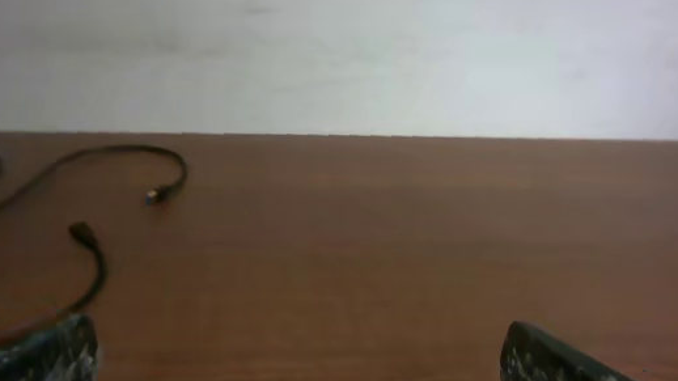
Given 7.5 inches, is the surface at [62, 199] nearer the camera than that?
No
Range to the surface at [384, 127] (inches)? A rough figure will do.
25
Tell me which of the surface at [144, 90] and the surface at [537, 265] sits nearer to the lens.
surface at [537, 265]
Out of the surface at [369, 7] and the surface at [598, 307], which is closer in?
surface at [598, 307]
Camera-to-surface at [384, 94] range (inches)? A rough figure will do.
24
Measure how far the surface at [384, 94] and the surface at [537, 265] are from each other. Measure in inches. A rough figure will do.
12
distance the surface at [598, 307] and the surface at [62, 199]
Measure in inches. A rough figure will do.
21
